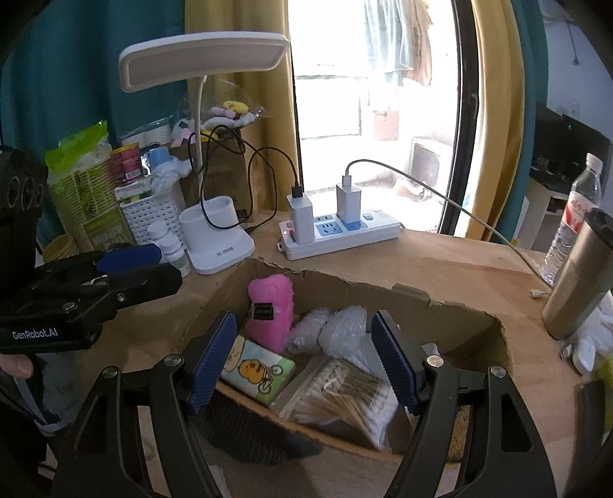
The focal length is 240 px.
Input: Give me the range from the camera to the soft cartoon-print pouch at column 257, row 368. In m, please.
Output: approximately 0.181m
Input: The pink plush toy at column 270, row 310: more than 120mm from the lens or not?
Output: yes
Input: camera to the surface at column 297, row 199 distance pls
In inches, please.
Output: approximately 12.4in
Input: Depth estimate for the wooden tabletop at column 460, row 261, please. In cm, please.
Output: approximately 30.7cm
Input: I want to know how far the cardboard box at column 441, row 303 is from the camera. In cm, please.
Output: approximately 17.0cm
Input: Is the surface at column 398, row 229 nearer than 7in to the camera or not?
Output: no
